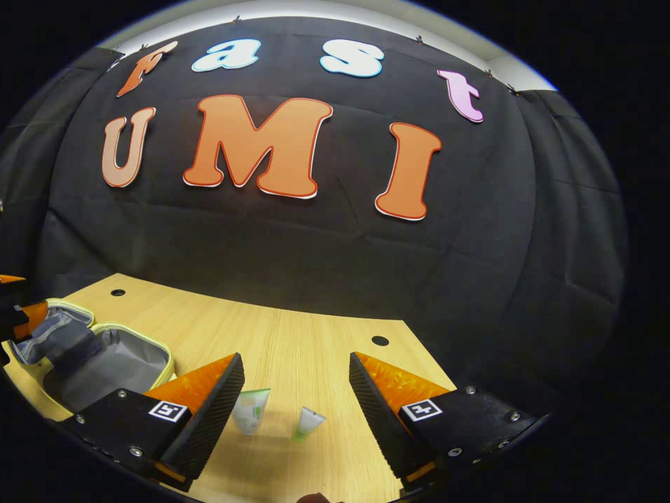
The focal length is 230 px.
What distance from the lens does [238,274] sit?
1.940 ft

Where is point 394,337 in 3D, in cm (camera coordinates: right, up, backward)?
(19.0, -28.7, -61.9)

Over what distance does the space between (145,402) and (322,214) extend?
0.543 metres

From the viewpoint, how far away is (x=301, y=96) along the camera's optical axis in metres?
0.445

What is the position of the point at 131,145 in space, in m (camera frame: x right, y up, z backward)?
(-0.594, 0.391, -0.392)

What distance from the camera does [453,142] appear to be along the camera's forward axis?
52.5cm

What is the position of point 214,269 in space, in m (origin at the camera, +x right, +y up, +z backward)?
(-0.344, -0.057, -0.578)

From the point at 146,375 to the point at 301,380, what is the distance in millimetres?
314

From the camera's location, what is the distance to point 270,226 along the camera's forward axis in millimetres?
552

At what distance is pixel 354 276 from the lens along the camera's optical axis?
2.067 feet

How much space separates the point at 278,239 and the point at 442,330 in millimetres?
702

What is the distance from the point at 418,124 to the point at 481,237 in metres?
0.435

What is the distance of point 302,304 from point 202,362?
35.4cm

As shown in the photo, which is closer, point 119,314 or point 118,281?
point 119,314

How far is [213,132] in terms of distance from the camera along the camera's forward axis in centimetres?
44.1

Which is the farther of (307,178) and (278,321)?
(278,321)

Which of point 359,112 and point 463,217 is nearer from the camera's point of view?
point 359,112

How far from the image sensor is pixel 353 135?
19.49 inches

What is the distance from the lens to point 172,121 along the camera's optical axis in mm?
405

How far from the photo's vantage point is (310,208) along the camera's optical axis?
54.8 cm

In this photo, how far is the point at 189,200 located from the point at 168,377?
1.627 feet
